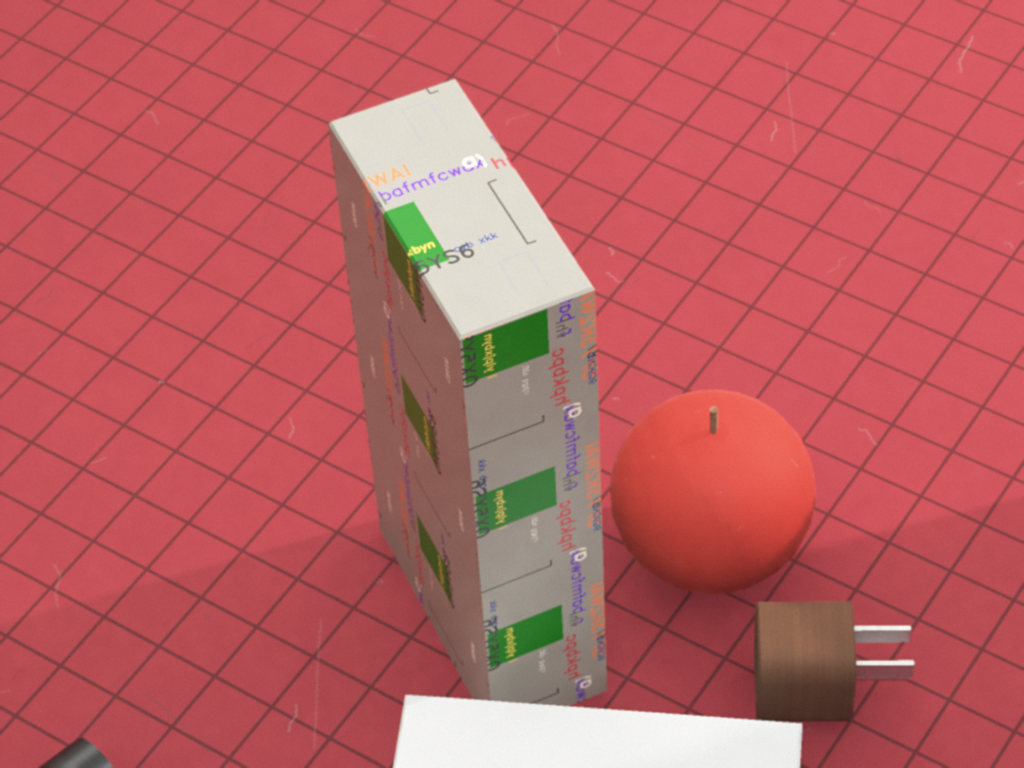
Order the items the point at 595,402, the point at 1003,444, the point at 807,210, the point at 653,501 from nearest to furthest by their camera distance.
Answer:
the point at 595,402
the point at 653,501
the point at 1003,444
the point at 807,210

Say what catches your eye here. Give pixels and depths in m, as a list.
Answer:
- charger (816, 660): 0.820 m

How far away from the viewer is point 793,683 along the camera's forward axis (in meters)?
0.82

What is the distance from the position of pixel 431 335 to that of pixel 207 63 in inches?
13.57

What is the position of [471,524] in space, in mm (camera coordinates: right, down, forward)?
(-11, 39, 769)

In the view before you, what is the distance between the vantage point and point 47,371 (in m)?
0.95

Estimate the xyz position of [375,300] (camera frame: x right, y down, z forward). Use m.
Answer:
(-0.038, -0.024, 0.783)

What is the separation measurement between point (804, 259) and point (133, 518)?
0.25m

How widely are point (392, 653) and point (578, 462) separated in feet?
0.43

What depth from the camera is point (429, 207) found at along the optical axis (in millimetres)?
737

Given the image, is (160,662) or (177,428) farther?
(177,428)

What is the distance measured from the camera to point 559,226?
0.98 metres

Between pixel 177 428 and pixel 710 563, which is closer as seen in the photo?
pixel 710 563

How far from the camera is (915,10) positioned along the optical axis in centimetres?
105.0

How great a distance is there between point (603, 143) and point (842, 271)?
0.346 feet

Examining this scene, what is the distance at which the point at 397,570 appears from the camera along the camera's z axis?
888 millimetres

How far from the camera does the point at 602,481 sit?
908 mm

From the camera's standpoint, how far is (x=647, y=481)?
0.84 meters
